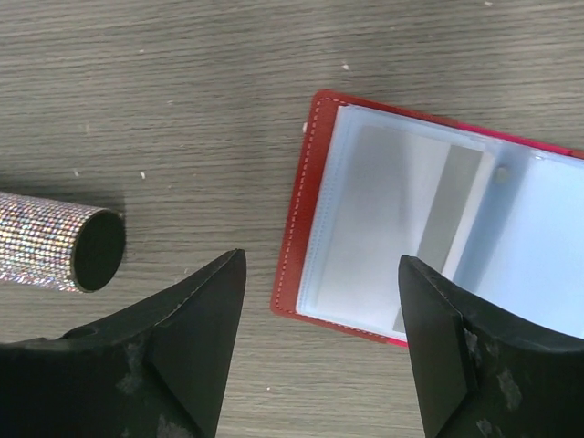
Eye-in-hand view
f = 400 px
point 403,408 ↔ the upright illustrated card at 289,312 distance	can't see any upright illustrated card
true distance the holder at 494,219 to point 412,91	60 mm
